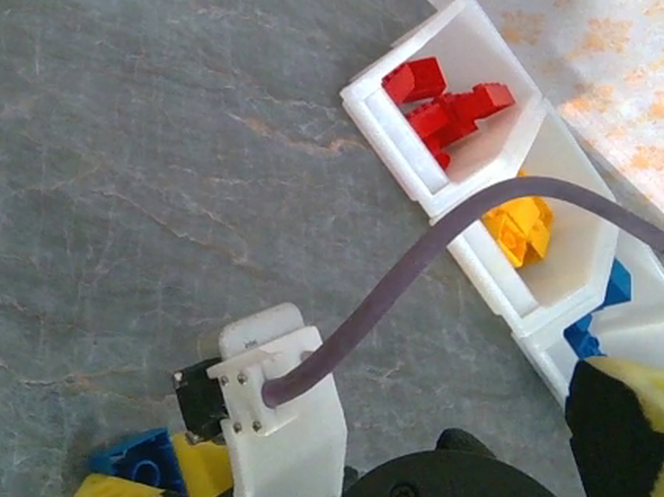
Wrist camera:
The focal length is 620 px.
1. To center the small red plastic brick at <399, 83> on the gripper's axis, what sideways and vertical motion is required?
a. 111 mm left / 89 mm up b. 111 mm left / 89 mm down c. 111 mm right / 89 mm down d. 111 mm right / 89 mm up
c.
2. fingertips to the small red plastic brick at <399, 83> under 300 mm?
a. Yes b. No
b.
